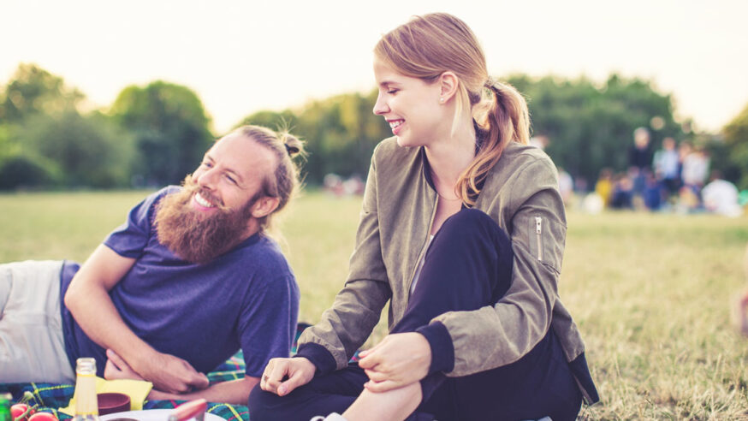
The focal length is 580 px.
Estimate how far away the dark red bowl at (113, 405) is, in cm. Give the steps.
Edges: (97, 403), (130, 403)
Physical size ~ 14.0 cm
Size in pixels = 130 - 97 = 33 px
Depth = focal length * physical size / size in pixels = 580 * 14.0 / 33 = 246.1 cm
